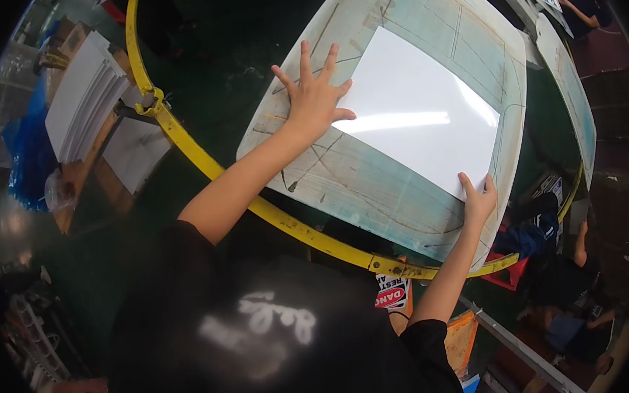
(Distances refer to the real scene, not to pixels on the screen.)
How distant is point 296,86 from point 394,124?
27.56 inches

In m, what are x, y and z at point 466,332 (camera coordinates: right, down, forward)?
(0.539, 0.488, 0.559)

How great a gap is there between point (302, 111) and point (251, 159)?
9.7 cm

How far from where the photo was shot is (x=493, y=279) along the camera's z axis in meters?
1.150

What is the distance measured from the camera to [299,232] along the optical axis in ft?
1.668

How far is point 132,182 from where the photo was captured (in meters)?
0.985

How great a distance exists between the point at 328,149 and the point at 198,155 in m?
0.321

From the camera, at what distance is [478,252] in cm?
42.0

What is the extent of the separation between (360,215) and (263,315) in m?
0.237

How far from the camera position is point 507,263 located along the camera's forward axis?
607mm

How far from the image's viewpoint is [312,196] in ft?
1.213

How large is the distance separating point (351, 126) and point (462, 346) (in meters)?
1.022

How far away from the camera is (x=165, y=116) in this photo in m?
0.463

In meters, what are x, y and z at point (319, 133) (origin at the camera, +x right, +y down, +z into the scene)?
(0.006, -0.088, 0.309)

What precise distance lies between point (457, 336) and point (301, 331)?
706mm

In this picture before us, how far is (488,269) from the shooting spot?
60.9 cm

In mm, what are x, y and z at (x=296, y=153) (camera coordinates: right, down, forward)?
(-25, -58, 301)

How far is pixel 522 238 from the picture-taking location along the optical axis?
0.643m
